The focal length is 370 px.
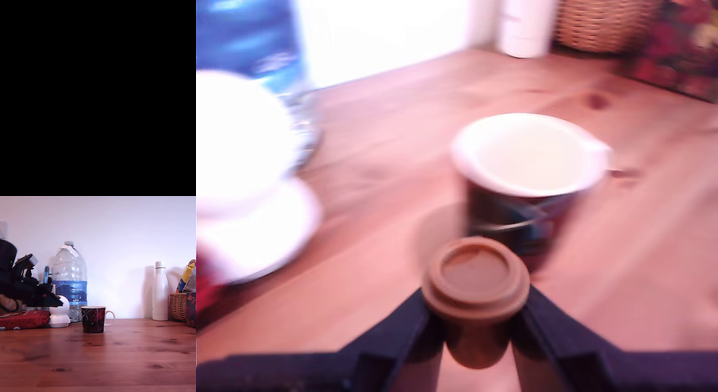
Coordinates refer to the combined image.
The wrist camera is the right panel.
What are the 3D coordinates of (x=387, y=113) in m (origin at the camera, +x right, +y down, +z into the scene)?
(-0.075, -0.090, 0.384)

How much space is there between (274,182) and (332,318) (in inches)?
3.31

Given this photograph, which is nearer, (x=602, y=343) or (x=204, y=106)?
(x=602, y=343)

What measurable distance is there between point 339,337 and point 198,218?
0.10 meters

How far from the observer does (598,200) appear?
298mm

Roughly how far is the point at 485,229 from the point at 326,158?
0.18 meters

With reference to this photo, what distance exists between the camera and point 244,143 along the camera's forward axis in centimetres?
18.4

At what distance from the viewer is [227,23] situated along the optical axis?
0.21 metres

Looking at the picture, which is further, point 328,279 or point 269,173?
point 328,279

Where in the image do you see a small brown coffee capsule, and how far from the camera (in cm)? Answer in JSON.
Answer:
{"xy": [475, 288], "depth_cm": 9.8}

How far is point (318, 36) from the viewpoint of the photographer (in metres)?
0.39

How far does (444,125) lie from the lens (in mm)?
372

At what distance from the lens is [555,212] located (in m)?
0.19

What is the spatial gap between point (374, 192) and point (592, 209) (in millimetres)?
172

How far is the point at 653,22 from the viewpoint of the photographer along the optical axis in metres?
0.44

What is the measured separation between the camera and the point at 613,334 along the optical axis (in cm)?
21.3

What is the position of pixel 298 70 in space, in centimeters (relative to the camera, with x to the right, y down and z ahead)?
(-11.7, -9.4, 26.9)

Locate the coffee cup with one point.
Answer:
(529,184)

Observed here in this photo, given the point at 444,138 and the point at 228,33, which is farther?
the point at 444,138
